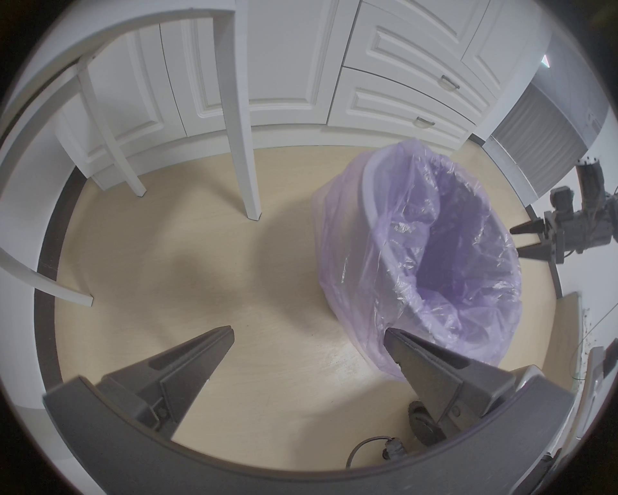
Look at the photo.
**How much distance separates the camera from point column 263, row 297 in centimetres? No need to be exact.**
30 cm

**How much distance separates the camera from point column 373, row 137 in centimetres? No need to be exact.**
52 cm

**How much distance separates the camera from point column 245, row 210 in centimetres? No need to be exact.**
37 cm

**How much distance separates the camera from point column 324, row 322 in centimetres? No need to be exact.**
29 cm

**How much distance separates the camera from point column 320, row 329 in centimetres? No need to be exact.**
29 cm

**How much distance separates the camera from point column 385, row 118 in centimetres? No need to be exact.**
44 cm

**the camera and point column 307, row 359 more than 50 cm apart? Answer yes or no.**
No

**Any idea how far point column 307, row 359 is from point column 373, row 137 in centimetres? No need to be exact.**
70 cm

